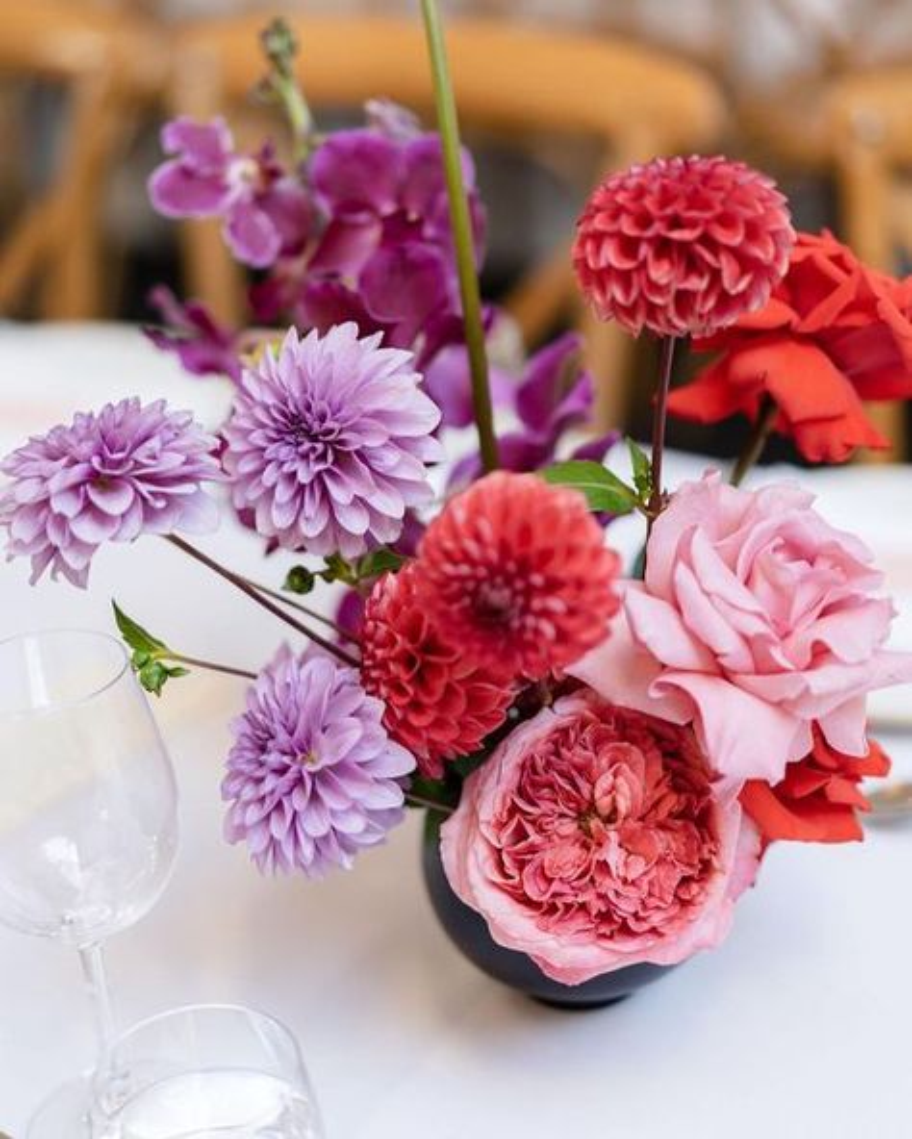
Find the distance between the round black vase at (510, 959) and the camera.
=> About 892 mm.
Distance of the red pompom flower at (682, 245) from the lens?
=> About 751 mm.
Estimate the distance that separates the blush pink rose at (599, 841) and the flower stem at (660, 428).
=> About 145 mm.
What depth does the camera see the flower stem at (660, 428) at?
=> About 827 mm.
